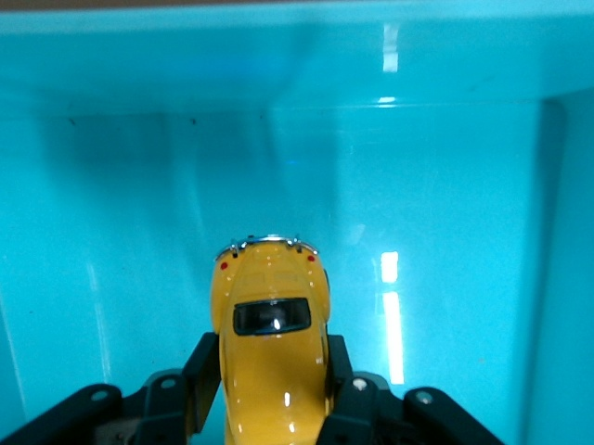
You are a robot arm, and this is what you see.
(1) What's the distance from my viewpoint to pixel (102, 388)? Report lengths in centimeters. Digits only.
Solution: 11.1
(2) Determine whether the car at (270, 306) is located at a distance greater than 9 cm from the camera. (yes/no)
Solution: Yes.
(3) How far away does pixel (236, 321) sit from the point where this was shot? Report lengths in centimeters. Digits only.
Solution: 12.0
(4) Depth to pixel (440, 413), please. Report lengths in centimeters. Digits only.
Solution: 10.0
